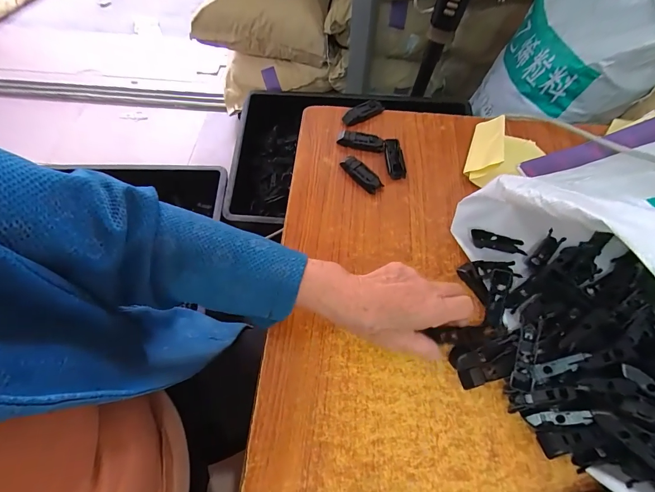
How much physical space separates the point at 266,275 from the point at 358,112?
30.8cm

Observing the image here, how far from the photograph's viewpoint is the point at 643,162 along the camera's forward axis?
1.305ft

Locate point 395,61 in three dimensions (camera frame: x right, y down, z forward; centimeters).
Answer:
(23.1, -62.6, 117.3)

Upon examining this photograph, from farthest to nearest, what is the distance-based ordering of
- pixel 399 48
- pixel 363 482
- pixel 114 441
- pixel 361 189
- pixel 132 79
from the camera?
1. pixel 132 79
2. pixel 399 48
3. pixel 361 189
4. pixel 363 482
5. pixel 114 441

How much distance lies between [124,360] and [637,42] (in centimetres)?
86.9

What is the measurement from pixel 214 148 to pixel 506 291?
127.4 cm

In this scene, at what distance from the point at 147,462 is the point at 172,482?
0.046m

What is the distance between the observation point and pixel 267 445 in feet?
1.054

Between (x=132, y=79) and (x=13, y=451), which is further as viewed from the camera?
(x=132, y=79)

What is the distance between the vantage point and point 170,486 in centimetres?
32.4

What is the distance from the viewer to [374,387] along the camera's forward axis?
345 millimetres

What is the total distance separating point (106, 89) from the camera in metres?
1.394

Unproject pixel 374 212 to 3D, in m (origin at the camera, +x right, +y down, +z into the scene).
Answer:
(0.060, -0.043, 0.442)

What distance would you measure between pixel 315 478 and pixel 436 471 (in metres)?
0.110

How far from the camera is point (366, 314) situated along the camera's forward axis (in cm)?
30.8

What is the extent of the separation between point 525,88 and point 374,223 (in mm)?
559

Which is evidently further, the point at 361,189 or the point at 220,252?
the point at 361,189

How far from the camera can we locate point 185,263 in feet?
0.972

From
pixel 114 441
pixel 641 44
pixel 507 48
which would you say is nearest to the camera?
pixel 114 441

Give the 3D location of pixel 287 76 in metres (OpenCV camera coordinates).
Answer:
(-0.144, -0.612, 1.255)

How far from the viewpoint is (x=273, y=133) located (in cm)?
99.9

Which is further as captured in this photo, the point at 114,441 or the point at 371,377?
the point at 371,377

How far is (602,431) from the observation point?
0.977 ft
